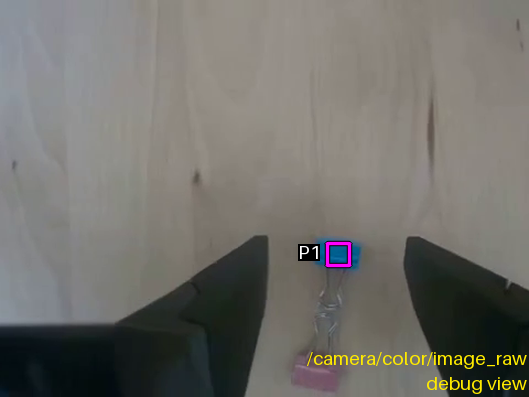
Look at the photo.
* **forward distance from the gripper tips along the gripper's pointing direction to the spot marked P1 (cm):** 1.5
